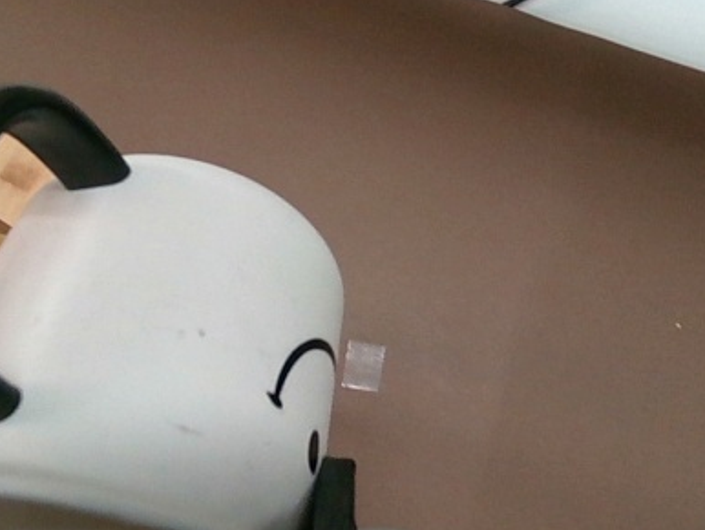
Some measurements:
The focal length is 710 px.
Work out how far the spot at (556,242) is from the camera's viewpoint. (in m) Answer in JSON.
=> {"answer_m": 0.486}
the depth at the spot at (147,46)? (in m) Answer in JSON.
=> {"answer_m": 0.487}
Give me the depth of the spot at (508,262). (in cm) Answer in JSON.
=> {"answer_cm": 48.0}
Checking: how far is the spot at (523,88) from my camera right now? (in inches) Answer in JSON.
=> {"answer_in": 20.0}
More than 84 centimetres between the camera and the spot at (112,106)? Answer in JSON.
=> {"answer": false}
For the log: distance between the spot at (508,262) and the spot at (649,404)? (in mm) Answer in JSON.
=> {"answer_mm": 130}
